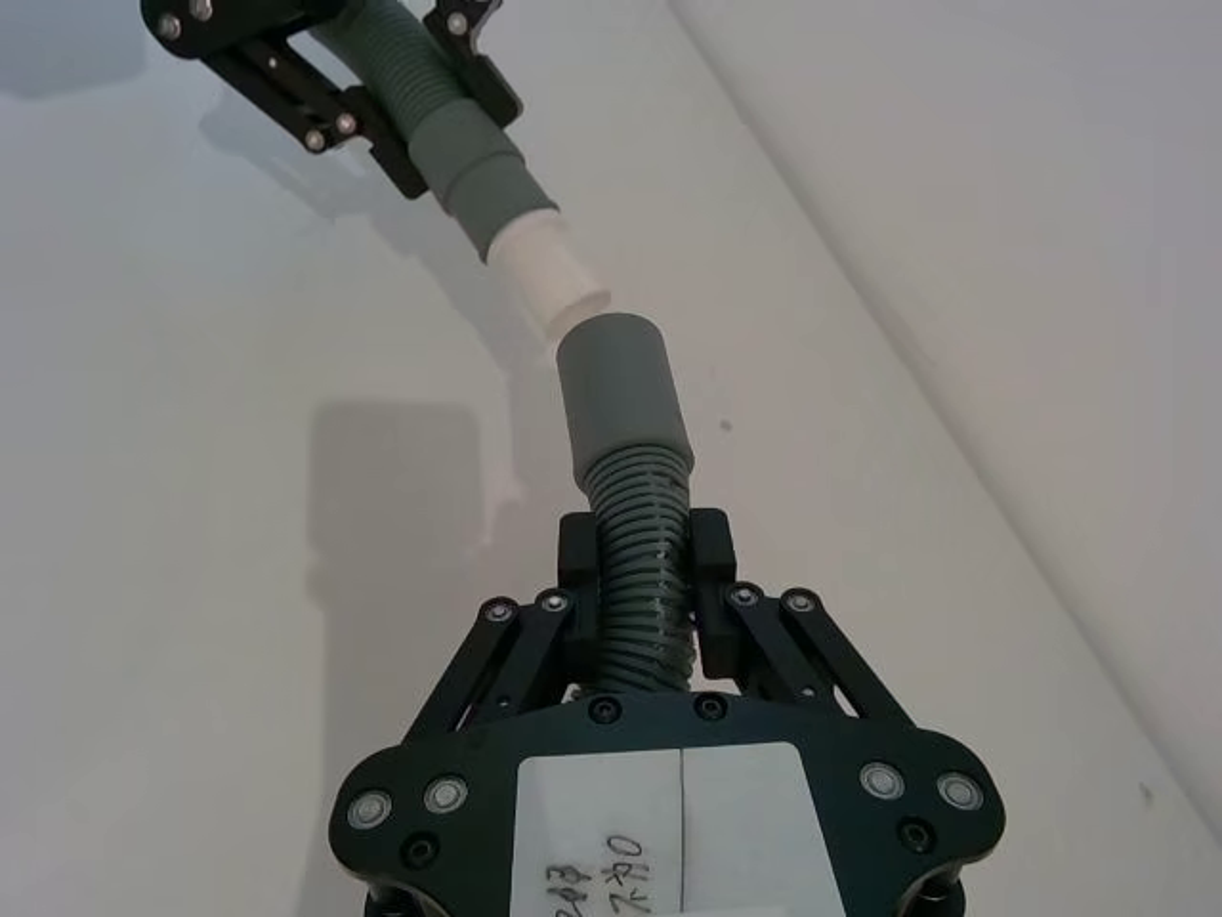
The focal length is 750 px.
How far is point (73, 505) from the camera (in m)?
0.227
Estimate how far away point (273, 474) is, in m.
0.255
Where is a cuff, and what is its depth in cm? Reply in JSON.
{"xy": [615, 392], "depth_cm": 17.7}
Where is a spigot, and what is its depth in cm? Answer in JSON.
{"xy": [545, 268], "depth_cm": 18.4}
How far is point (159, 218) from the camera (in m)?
0.271
